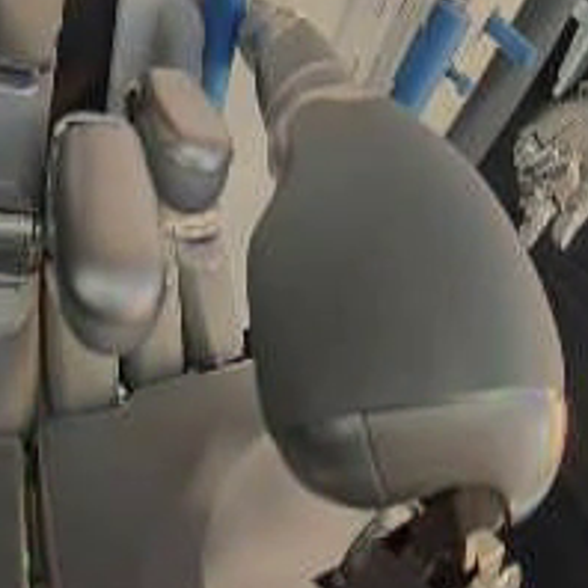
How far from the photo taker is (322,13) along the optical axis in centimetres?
14.9

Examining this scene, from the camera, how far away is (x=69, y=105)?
0.349 feet

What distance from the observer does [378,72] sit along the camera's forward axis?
0.195m

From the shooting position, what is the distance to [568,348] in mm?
1263

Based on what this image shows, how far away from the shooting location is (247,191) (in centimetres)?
21.5

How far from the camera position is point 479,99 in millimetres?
449

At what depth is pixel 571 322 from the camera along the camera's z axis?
132.7 centimetres

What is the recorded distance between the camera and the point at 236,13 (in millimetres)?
105
